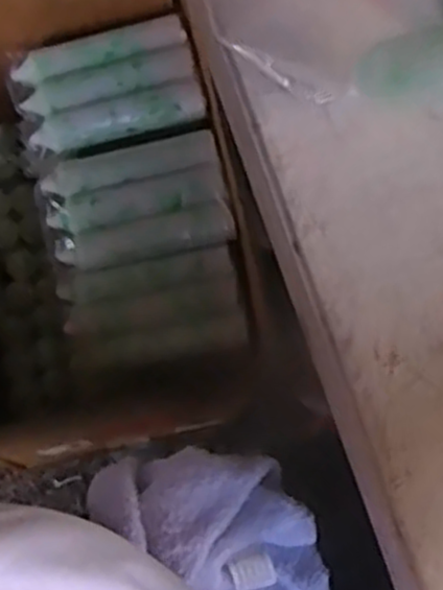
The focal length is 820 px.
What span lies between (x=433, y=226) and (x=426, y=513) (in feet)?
0.454

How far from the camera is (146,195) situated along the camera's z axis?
700 millimetres

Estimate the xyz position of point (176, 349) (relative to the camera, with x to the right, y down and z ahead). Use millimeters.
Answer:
(-39, 47, 691)

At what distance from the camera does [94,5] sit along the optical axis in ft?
2.392

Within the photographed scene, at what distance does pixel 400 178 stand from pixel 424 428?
4.89 inches

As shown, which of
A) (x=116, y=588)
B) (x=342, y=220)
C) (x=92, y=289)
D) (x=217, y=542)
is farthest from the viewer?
(x=92, y=289)

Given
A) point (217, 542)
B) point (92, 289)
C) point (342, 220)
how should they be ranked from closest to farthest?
point (342, 220) → point (217, 542) → point (92, 289)

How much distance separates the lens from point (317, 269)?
40.3 cm

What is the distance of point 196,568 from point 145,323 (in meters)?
0.272

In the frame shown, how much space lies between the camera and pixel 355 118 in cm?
41.7

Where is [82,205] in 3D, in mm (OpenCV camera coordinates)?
(-119, -75, 699)

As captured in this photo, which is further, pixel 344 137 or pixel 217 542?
pixel 217 542

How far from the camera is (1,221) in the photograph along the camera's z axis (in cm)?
82.8

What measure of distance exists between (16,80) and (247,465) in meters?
0.423

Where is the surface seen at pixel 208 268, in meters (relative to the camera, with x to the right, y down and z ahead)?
(-0.011, -0.021, 0.705)

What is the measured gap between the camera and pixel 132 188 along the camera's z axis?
0.702m

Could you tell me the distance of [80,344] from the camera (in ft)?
2.264

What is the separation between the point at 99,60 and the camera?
0.732 m

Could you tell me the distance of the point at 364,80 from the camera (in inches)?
14.96

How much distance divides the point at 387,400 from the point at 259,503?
141 mm

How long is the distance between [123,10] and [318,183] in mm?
405

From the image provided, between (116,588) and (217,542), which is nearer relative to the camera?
(116,588)

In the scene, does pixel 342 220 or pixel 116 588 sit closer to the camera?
pixel 116 588
